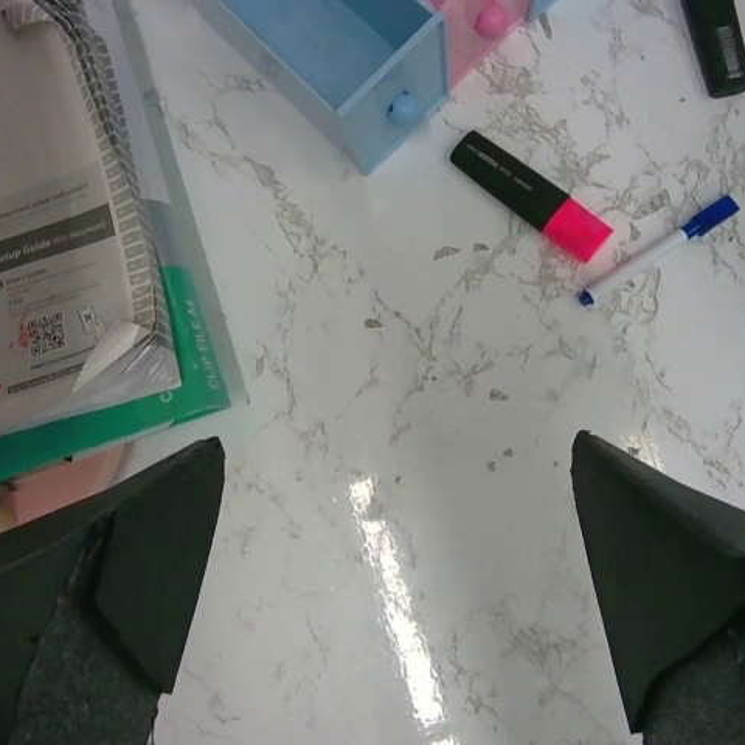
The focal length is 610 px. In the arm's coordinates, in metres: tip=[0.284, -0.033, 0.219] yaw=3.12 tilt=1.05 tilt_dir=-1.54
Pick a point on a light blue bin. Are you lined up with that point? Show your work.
Light blue bin: at (359, 65)
Spot straight below the gripper: (432, 468)
Error right in the picture ~ -0.043 m
Error up in the picture ~ 0.253 m
Picture right, in the arm's axes = (cos(yaw), sin(yaw)) = (cos(3.12), sin(3.12)) = (-1.000, 0.022)
Picture up, in the arm's axes = (-sin(yaw), cos(yaw)) = (-0.022, -1.000)
Move = error right * picture right + error up * picture up = -0.043 * (-1.000, 0.022) + 0.253 * (-0.022, -1.000) = (0.037, -0.254) m
Goal = tip + move = (0.284, -0.033) + (0.037, -0.254) = (0.321, -0.287) m
Length of the move = sqrt(0.037**2 + (-0.254)**2) = 0.257 m
Lined up (within 0.02 m)? 0.257 >= 0.02, so no
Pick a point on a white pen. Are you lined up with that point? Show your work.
White pen: at (725, 208)
Spot straight below the gripper: (432, 468)
Error right in the picture ~ 0.172 m
Error up in the picture ~ 0.147 m
Picture right, in the arm's axes = (cos(yaw), sin(yaw)) = (cos(3.12), sin(3.12)) = (-1.000, 0.022)
Picture up, in the arm's axes = (-sin(yaw), cos(yaw)) = (-0.022, -1.000)
Move = error right * picture right + error up * picture up = 0.172 * (-1.000, 0.022) + 0.147 * (-0.022, -1.000) = (-0.175, -0.143) m
Goal = tip + move = (0.284, -0.033) + (-0.175, -0.143) = (0.109, -0.176) m
Length of the move = sqrt((-0.175)**2 + (-0.143)**2) = 0.226 m
Lined up (within 0.02 m)? 0.226 >= 0.02, so no
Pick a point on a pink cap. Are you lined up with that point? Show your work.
Pink cap: at (573, 228)
Spot straight below the gripper: (432, 468)
Error right in the picture ~ 0.083 m
Error up in the picture ~ 0.135 m
Picture right, in the arm's axes = (cos(yaw), sin(yaw)) = (cos(3.12), sin(3.12)) = (-1.000, 0.022)
Picture up, in the arm's axes = (-sin(yaw), cos(yaw)) = (-0.022, -1.000)
Move = error right * picture right + error up * picture up = 0.083 * (-1.000, 0.022) + 0.135 * (-0.022, -1.000) = (-0.086, -0.133) m
Goal = tip + move = (0.284, -0.033) + (-0.086, -0.133) = (0.198, -0.166) m
Length of the move = sqrt((-0.086)**2 + (-0.133)**2) = 0.158 m
Lined up (within 0.02 m)? 0.158 >= 0.02, so no
